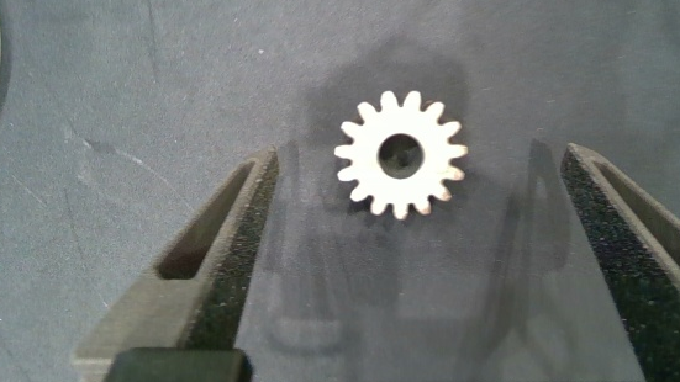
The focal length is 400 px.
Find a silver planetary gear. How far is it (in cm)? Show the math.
Location: (390, 176)
Opposite edges: (336, 155), (463, 155)
Apparent span = 463 - 336 = 127 px
Real span: about 4.2 cm
Depth = focal length * real span / apparent span = 400 * 4.2 / 127 = 13.2 cm
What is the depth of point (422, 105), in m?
0.148
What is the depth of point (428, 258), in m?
0.162
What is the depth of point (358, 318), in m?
0.168
